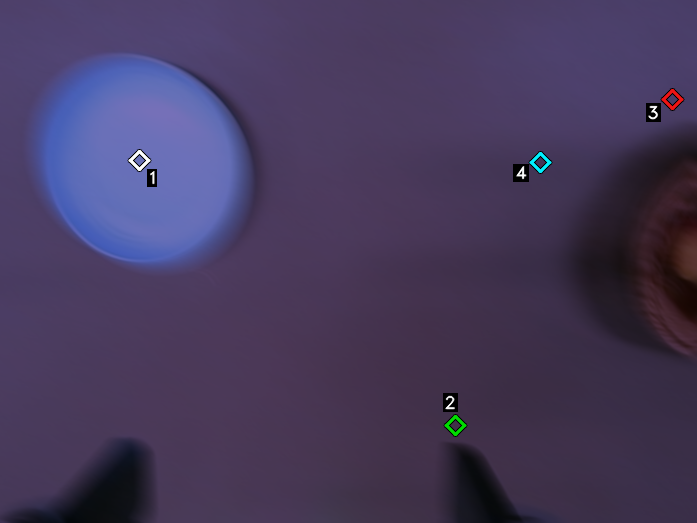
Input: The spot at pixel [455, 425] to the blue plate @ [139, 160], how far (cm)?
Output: 46.4 centimeters.
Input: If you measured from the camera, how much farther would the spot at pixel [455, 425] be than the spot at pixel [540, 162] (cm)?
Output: 8.7 centimeters.
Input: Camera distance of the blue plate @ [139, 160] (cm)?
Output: 50.7 centimeters.
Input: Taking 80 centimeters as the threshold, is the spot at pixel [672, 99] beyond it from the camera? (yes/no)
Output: No.
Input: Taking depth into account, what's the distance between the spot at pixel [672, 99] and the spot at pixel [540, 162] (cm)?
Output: 13.7 centimeters.
